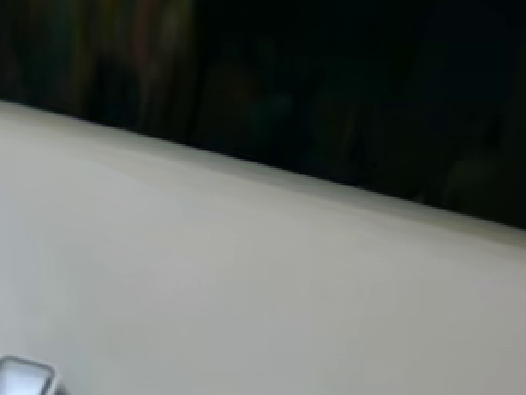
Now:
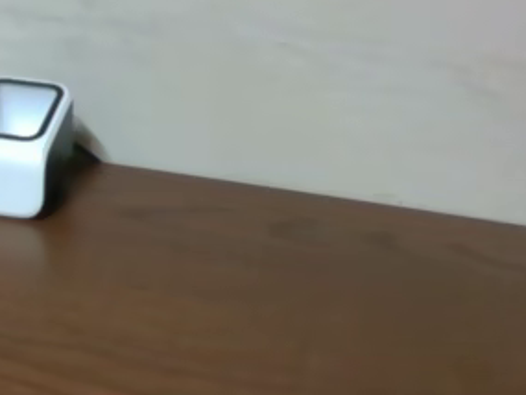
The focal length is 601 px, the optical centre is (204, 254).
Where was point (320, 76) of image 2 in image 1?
[247, 379]
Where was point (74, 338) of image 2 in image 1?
out of view
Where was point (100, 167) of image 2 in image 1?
out of view
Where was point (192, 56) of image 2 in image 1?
[154, 351]
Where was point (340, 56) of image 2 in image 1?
[263, 367]
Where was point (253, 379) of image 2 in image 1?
out of view
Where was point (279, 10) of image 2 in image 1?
[221, 330]
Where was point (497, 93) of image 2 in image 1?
out of view
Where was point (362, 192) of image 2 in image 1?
out of view
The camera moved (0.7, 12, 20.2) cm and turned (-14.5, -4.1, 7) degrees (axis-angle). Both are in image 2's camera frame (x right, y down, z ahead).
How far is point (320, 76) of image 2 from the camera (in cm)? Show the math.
Match in image 1: (247, 379)
Lens distortion: small
With the camera's turn undone = (247, 379) rotated by (14.5, 4.1, -7) degrees = (295, 217)
Disparity in y = 217 - 76 = 141 px
Pixels from centre = 217 - 254 = -37 px
Depth = (focal length · move down - pixels from centre · move ahead) / disparity = (601 · 12 - (-37) · 20.2) / 141 = (7212 - (-747.4)) / 141 = 7959.4 / 141 = 56.4 cm
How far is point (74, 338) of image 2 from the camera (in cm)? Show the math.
Match in image 1: out of view, so can't triangulate
Depth by eye ≈ 38.0 cm
